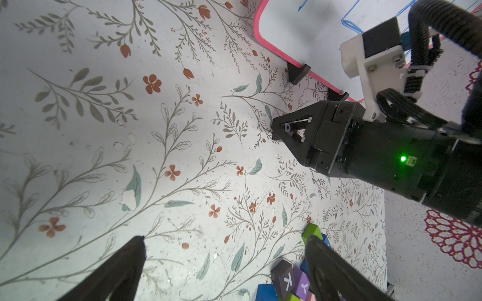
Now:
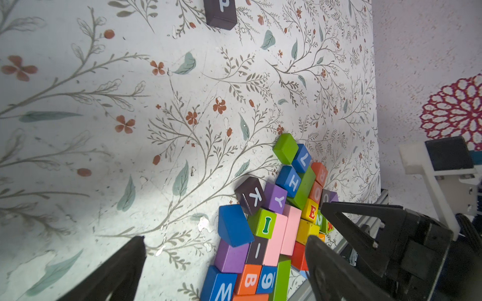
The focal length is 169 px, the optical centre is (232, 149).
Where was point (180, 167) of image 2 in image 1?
[239, 247]
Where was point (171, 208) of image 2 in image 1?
[228, 281]
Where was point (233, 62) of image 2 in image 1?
[283, 165]
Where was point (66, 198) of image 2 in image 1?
[171, 265]
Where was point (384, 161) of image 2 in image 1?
[390, 253]
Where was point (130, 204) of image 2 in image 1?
[204, 275]
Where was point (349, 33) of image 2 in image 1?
hidden
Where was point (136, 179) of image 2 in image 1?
[212, 254]
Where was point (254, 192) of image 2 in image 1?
[288, 277]
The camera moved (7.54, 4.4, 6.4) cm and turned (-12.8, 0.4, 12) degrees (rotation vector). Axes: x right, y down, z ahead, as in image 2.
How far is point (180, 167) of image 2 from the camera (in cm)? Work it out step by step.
In image 1: (239, 247)
Lens distortion: small, but non-square pixels can throw off triangulation
Depth by eye ~ 16.4 cm
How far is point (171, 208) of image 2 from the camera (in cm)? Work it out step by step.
In image 1: (228, 281)
Lens distortion: small, but non-square pixels can throw off triangulation
Depth by eye ~ 15.9 cm
